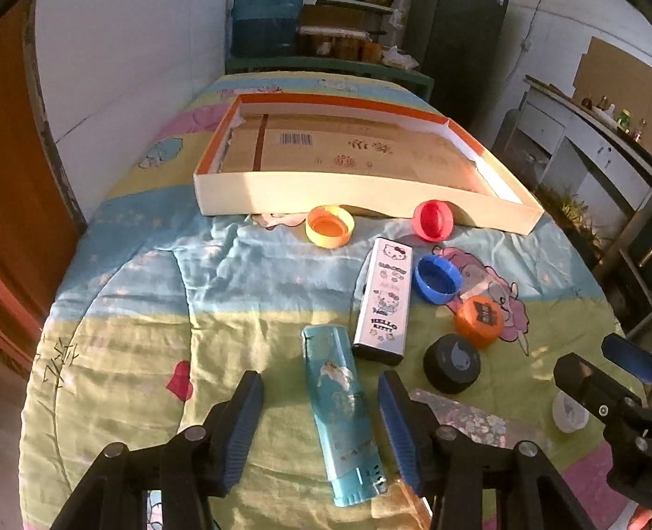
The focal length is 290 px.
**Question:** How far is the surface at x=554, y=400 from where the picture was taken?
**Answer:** Its depth is about 12.2 cm.

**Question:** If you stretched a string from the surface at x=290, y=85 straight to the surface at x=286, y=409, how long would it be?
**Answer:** Straight line: 58.3 cm.

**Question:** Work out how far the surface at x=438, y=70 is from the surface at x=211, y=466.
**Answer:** Approximately 231.8 cm.

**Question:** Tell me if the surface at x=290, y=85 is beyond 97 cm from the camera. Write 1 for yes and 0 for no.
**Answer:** 0

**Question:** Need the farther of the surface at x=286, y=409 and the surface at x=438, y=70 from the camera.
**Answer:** The surface at x=438, y=70 lies farther out.

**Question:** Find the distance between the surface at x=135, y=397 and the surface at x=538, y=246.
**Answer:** About 33.7 cm apart.

